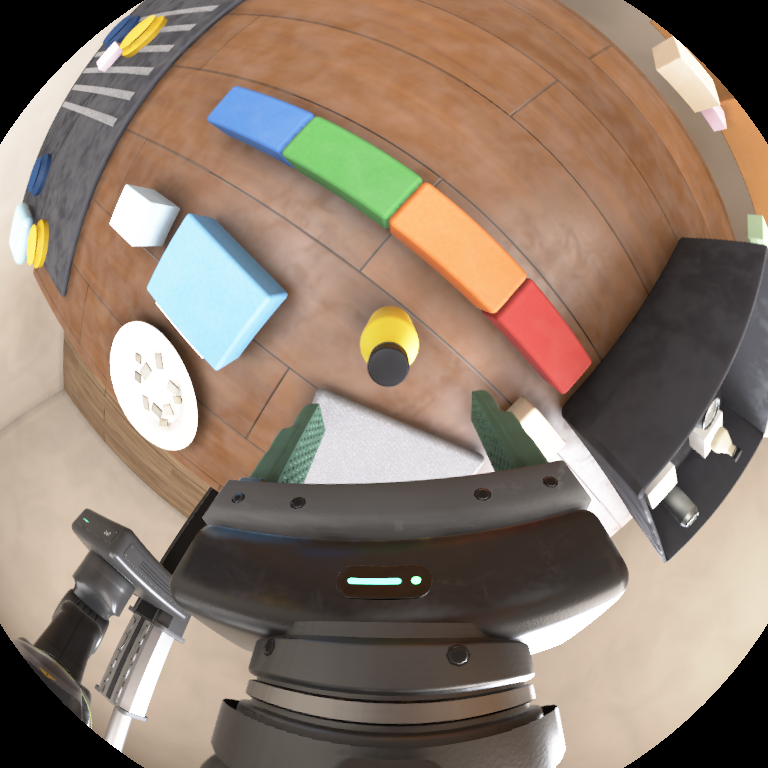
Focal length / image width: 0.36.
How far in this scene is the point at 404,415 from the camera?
13.19 inches

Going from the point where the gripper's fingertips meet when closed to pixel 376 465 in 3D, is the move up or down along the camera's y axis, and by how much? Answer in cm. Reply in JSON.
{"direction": "down", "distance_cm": 8.9}

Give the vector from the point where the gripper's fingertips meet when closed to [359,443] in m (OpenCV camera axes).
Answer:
(-0.038, 0.057, 0.169)

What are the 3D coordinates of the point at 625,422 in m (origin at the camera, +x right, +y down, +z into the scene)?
(0.266, 0.042, 0.216)

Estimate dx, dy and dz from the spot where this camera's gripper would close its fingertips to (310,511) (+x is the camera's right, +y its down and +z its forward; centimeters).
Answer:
(-2.7, 1.7, -9.7)

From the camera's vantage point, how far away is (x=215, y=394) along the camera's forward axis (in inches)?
13.14

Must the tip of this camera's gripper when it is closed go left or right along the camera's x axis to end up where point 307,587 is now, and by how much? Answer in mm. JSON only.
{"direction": "left", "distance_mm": 23}

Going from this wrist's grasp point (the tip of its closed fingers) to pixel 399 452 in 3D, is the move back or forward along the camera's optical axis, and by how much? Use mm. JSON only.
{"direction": "forward", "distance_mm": 172}

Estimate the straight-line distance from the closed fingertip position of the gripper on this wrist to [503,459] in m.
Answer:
0.075

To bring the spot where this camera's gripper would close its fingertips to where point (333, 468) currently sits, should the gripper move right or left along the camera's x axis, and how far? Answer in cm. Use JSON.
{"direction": "left", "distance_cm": 7.5}

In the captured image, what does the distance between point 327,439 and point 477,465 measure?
20.0cm

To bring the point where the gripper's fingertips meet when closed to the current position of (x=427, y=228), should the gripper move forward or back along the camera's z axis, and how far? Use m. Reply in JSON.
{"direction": "forward", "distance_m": 0.043}

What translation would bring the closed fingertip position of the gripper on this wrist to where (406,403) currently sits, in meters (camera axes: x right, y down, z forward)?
(0.020, 0.007, 0.166)

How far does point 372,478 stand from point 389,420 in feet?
0.302

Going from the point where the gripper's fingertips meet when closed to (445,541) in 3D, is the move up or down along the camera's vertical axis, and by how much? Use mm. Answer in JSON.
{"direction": "down", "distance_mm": 18}

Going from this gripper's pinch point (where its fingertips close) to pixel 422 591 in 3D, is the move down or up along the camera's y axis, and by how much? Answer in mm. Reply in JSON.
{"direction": "down", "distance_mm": 23}

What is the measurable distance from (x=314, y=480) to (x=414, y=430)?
159 mm

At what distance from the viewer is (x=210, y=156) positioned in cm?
21.0

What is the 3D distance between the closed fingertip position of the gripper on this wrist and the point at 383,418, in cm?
16.0

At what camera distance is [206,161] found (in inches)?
8.36
